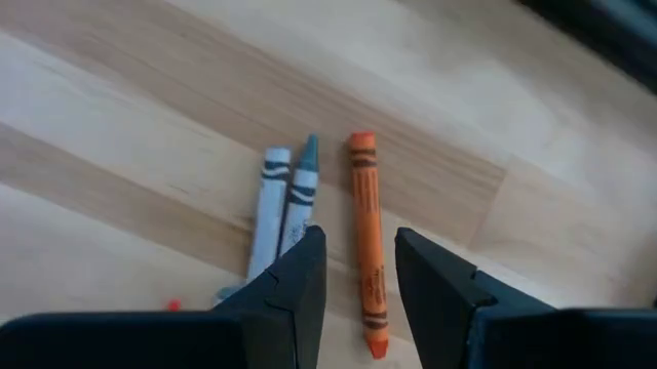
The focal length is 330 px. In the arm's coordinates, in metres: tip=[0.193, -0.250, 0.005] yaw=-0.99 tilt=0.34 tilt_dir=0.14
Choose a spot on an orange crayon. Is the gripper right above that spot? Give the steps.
Orange crayon: at (363, 236)
Where the gripper would land: (357, 232)
Error right in the image: about 0.003 m
Error up in the image: about -0.002 m
Image right, in the arm's axes = (cos(yaw), sin(yaw)) = (cos(-0.99), sin(-0.99)) = (0.549, -0.836)
Image up, in the arm's axes = (-sin(yaw), cos(yaw)) = (0.836, 0.549)
Move = error right * image right + error up * image up = 0.003 * (0.549, -0.836) + (-0.002) * (0.836, 0.549) = (0.000, -0.004) m
New position = tip + move = (0.193, -0.250) + (0.000, -0.004) = (0.193, -0.254) m
Distance to move = sqrt(0.000^2 + (-0.004)^2) = 0.004 m
Lined up (within 0.02 m)? 0.004 < 0.02, so yes
